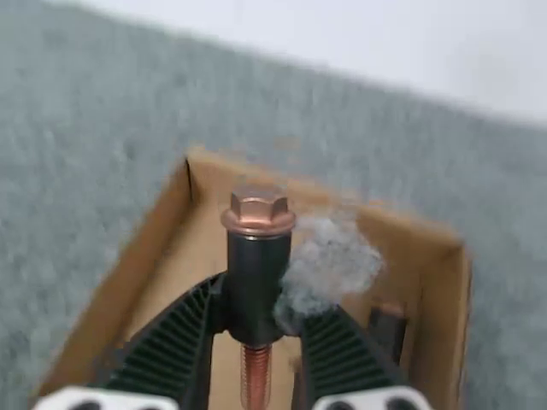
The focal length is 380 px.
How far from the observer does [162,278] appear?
21.5 cm

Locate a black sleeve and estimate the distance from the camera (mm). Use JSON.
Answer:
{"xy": [255, 278], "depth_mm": 105}

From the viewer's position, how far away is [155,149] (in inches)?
10.55

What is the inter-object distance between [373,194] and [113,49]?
9.54 inches

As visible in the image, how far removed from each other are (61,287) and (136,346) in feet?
0.509

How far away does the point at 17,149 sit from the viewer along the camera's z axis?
259mm

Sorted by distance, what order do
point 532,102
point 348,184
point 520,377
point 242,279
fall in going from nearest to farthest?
point 242,279, point 520,377, point 348,184, point 532,102

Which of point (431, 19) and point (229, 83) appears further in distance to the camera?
point (229, 83)

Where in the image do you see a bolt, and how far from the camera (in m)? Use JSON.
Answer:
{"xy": [258, 213], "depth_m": 0.101}

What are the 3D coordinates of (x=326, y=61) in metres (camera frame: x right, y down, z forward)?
(0.037, -0.120, 0.321)

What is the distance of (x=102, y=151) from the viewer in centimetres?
26.3

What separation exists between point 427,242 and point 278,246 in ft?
0.447

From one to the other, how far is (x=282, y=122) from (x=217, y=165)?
0.319 feet

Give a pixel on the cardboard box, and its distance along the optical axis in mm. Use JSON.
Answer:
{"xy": [158, 235], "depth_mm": 206}

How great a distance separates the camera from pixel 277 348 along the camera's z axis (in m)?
0.204

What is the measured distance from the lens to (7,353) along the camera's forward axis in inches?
7.60

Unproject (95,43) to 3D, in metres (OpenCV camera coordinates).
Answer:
(-0.155, -0.135, 0.322)

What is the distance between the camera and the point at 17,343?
0.196m

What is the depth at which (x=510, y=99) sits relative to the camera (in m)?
0.303
